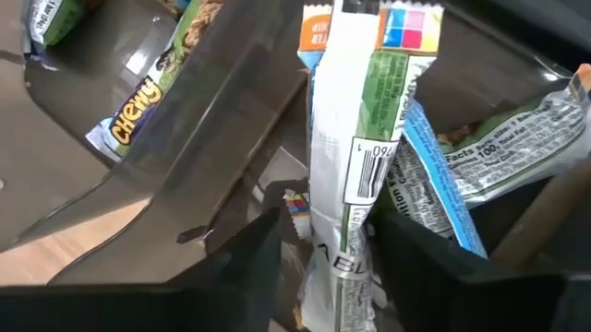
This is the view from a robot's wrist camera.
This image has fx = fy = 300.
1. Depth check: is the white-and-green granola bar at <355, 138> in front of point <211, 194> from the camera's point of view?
Yes.
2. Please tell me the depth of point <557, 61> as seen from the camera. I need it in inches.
About 5.0 in.
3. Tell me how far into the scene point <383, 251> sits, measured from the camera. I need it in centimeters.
About 9.5 cm.
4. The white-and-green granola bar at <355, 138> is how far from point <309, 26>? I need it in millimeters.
About 40 mm.
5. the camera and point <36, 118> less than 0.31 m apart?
Yes.
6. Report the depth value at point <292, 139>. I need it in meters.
About 0.152 m.
